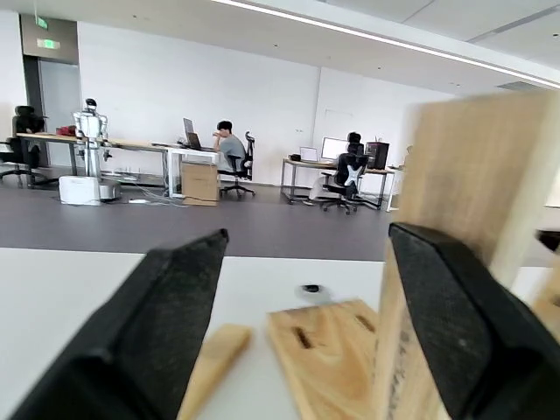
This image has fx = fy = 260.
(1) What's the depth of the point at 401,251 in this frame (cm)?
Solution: 8.9
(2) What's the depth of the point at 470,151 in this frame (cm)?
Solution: 8.4
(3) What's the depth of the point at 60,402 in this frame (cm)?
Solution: 4.4
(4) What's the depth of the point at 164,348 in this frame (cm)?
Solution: 6.1
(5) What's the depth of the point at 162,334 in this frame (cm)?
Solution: 6.0
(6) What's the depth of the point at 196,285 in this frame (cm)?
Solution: 7.5
